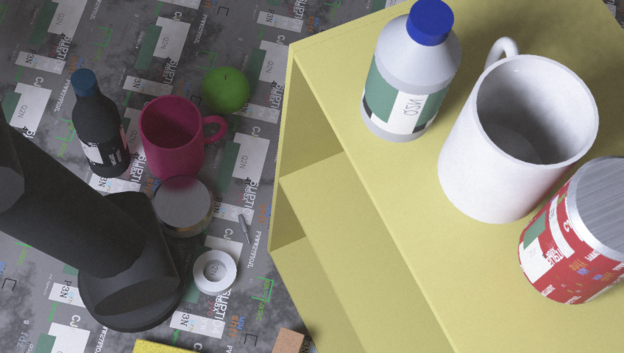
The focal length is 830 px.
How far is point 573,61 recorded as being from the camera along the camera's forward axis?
0.701 m

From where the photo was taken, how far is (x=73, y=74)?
0.994 m

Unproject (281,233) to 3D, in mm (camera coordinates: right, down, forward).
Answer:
(-41, 76, 1106)

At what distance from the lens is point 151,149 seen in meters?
1.114

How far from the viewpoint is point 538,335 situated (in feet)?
1.979

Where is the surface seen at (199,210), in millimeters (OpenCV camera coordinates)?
(-156, 47, 1147)

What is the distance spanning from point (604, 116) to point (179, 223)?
2.069 ft

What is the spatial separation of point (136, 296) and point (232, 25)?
503 mm

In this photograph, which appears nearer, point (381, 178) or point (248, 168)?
point (381, 178)

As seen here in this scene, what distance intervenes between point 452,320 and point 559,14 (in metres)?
0.294

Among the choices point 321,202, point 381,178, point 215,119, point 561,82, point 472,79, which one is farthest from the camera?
point 215,119

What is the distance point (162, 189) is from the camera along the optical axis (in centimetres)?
115.5

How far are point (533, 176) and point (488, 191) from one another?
45mm

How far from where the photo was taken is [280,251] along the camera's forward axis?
3.810ft

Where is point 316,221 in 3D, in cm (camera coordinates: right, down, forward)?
(0.4, 4.9, 90.4)

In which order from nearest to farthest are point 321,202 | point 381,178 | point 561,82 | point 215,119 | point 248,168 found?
point 561,82 → point 381,178 → point 321,202 → point 215,119 → point 248,168

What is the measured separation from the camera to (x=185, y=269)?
1148 mm

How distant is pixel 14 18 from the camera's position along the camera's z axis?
1.284 m

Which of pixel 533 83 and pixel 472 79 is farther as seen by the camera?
pixel 472 79

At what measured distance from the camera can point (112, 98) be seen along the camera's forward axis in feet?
4.078

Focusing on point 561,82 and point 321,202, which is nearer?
point 561,82

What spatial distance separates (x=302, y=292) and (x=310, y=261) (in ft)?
0.152

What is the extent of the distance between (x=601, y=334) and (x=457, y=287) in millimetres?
110
